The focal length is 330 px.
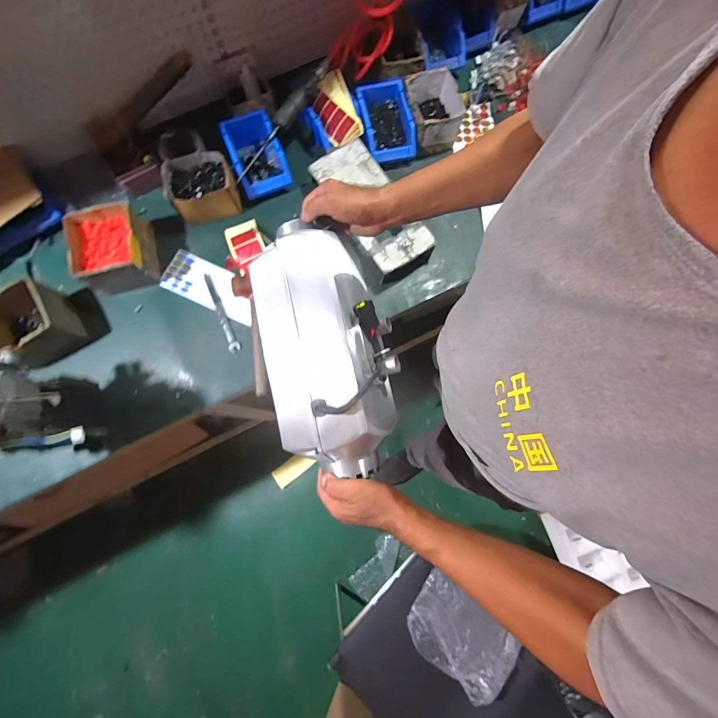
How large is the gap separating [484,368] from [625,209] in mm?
151

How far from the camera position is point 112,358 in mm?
754

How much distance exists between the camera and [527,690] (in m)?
0.78

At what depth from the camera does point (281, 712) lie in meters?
1.21

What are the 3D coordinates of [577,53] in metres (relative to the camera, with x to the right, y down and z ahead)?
(0.179, -0.250, 0.270)

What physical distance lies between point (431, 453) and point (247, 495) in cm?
92.0

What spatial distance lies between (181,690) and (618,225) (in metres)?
1.83

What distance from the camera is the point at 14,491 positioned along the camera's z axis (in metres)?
0.70

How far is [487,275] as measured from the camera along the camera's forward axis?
0.993 feet

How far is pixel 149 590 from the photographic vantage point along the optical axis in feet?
4.26

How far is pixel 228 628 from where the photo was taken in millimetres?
1305

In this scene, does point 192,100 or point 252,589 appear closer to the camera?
point 192,100

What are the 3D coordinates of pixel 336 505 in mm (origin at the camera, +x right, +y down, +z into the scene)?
(-29, 188, 423)

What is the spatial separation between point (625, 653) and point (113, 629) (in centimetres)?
174.2

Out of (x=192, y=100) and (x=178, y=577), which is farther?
(x=178, y=577)

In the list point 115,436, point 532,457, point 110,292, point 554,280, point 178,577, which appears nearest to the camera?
point 554,280

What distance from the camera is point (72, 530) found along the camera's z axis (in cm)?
130.0

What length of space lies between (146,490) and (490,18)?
2057 mm

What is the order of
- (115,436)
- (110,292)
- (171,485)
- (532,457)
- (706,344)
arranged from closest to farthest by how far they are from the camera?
(706,344) → (532,457) → (115,436) → (110,292) → (171,485)

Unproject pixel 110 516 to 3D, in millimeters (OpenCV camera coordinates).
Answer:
(-1016, 643, 1353)

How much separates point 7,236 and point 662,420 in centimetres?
118.6

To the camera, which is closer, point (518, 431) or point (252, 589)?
point (518, 431)

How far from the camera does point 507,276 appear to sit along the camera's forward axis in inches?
10.30
